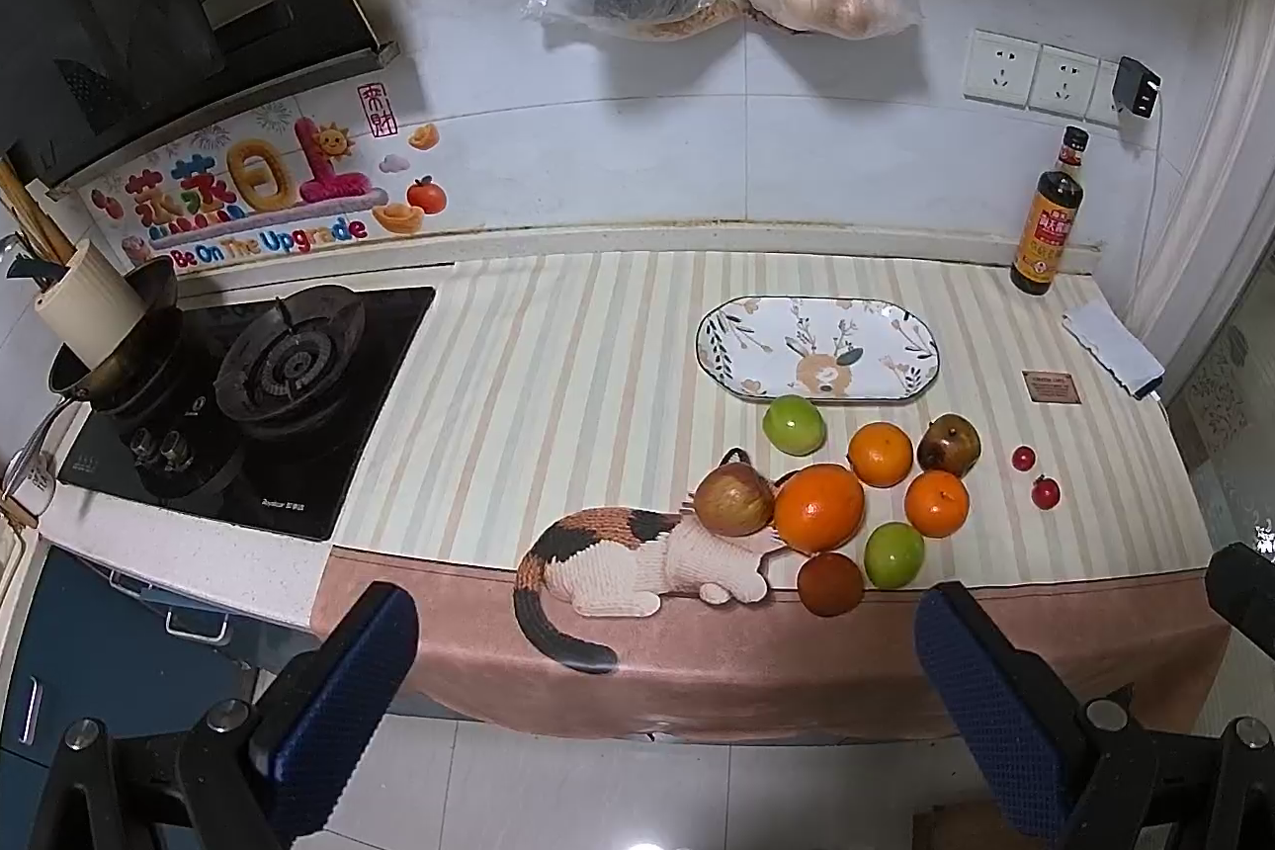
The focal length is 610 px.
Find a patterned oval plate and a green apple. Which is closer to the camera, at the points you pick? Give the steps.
Patterned oval plate: at (766, 346), depth: about 68.9 cm
Green apple: at (794, 421), depth: about 58.5 cm
Depths: 58.5 < 68.9
Closer to the camera: green apple
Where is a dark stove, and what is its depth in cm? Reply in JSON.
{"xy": [255, 435], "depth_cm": 66.8}
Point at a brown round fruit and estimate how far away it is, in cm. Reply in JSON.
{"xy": [826, 582], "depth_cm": 47.5}
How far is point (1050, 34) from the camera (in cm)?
50.1
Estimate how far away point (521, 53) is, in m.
0.61
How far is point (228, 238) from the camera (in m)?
0.84
